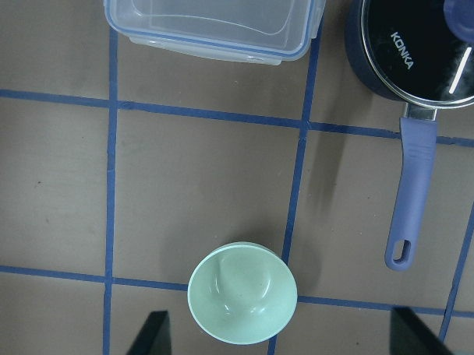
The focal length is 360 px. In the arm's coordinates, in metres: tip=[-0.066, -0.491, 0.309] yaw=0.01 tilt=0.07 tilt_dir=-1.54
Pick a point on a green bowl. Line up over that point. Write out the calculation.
Green bowl: at (242, 291)
Where the gripper would land: (261, 191)
Gap right in the image ≈ -0.029 m
Gap up in the image ≈ -0.138 m
Image right, in the arm's axes = (cos(yaw), sin(yaw)) = (cos(0.01), sin(0.01)) = (1.000, 0.010)
Image up, in the arm's axes = (-sin(yaw), cos(yaw)) = (-0.010, 1.000)
Move = gap right × image right + gap up × image up = -0.029 × (1.000, 0.010) + (-0.138) × (-0.010, 1.000) = (-0.028, -0.138) m
Target = tip + move = (-0.066, -0.491) + (-0.028, -0.138) = (-0.094, -0.629) m
Distance to move = √((-0.028)² + (-0.138)²) = 0.141 m
Lined up before moving (within 0.02 m)? 0.141 ≥ 0.02, so no
